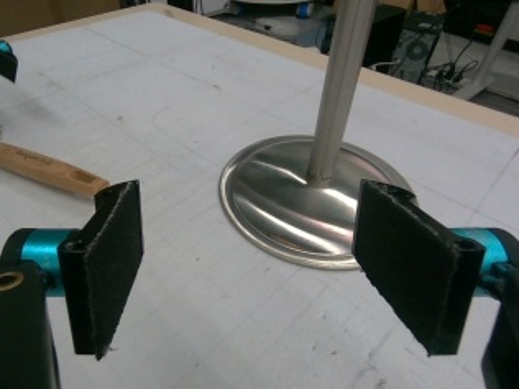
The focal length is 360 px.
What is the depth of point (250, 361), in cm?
18.0
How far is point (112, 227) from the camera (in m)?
0.08
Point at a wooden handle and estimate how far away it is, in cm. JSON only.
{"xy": [28, 163], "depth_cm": 27.5}
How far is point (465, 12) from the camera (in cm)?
233.4
